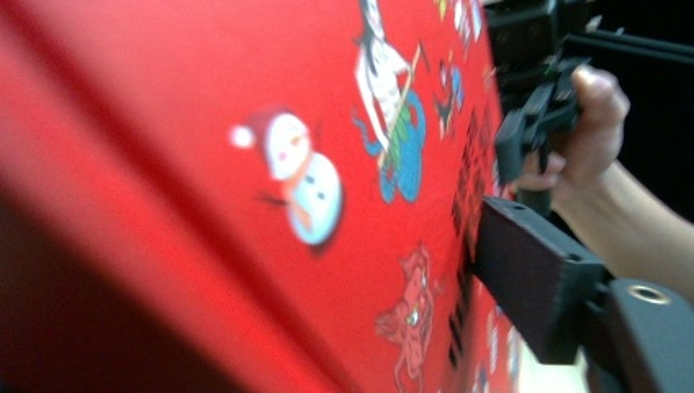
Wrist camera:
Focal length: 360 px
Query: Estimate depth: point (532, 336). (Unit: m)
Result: It's about 0.085 m away.
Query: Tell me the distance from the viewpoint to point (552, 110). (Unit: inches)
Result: 7.8 in.
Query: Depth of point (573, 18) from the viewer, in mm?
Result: Around 225 mm.
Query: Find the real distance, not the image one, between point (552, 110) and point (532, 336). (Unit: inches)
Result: approx 6.2 in
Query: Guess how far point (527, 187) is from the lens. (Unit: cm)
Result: Its depth is about 24.2 cm.
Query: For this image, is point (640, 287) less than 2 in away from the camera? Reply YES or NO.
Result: NO
